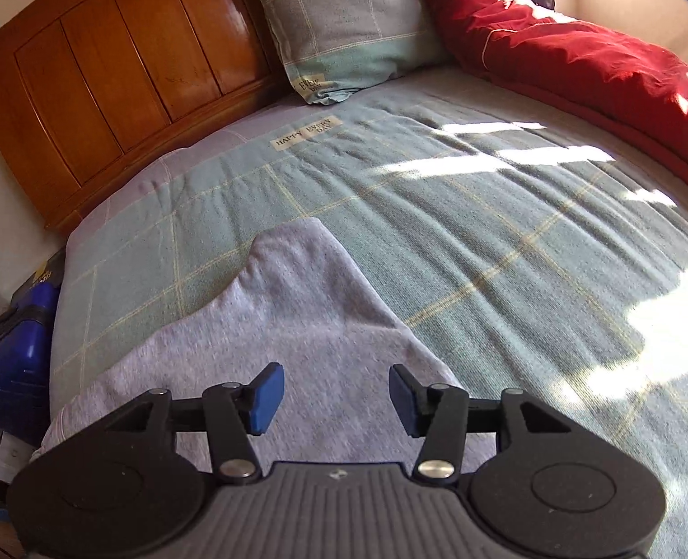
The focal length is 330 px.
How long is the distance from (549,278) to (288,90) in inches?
27.67

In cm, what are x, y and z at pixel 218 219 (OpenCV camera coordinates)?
(-15.0, -7.3, 38.2)

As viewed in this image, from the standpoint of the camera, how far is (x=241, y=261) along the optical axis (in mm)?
317

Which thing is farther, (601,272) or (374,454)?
(601,272)

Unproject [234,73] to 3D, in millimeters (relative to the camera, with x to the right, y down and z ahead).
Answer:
(-238, -459, 618)

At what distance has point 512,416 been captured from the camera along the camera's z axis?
0.074 meters

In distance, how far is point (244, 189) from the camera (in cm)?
42.0

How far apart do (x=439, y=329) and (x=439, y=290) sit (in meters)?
0.037

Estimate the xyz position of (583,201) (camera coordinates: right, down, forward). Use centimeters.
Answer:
(25.6, -8.7, 28.8)

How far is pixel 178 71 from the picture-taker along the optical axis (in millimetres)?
550

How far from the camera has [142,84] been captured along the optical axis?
0.525 metres

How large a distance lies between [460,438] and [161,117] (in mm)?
772

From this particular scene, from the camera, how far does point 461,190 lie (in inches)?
12.96

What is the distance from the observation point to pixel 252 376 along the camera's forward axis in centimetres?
20.6

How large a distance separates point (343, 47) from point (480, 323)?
0.617 metres

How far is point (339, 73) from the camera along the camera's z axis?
0.598m

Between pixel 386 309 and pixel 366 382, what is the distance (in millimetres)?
56

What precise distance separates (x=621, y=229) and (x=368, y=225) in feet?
0.872

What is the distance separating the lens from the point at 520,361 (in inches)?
7.86

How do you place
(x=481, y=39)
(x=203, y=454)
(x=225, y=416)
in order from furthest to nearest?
(x=481, y=39), (x=203, y=454), (x=225, y=416)

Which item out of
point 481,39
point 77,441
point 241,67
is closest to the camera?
point 77,441

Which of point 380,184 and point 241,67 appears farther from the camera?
point 241,67

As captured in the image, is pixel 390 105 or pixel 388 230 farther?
pixel 390 105
